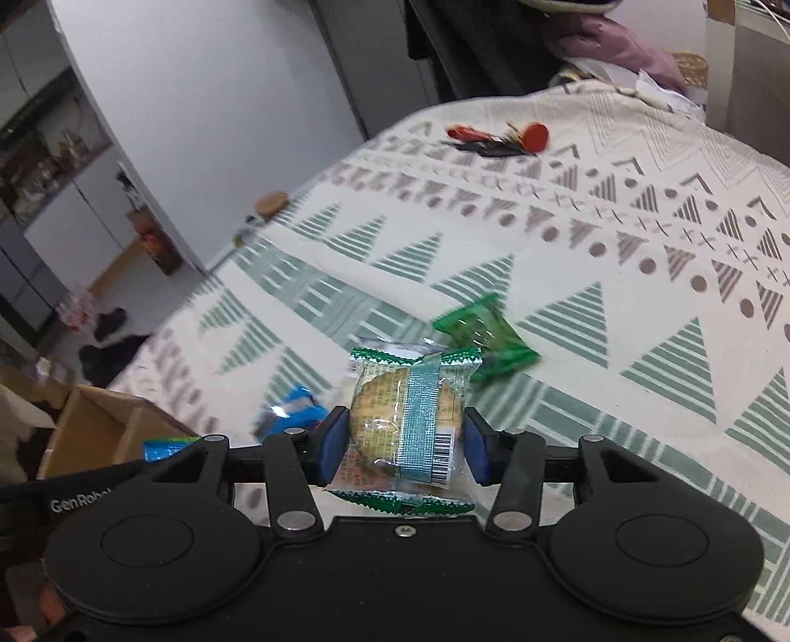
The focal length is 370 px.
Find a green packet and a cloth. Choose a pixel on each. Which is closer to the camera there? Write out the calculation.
Green packet: at (478, 324), depth ≈ 23.7 cm
Cloth: at (632, 250), depth ≈ 26.3 cm
Depths: 23.7 < 26.3
Answer: green packet
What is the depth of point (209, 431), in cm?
28.3
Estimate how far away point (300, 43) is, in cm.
113.1
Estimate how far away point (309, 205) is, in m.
0.482
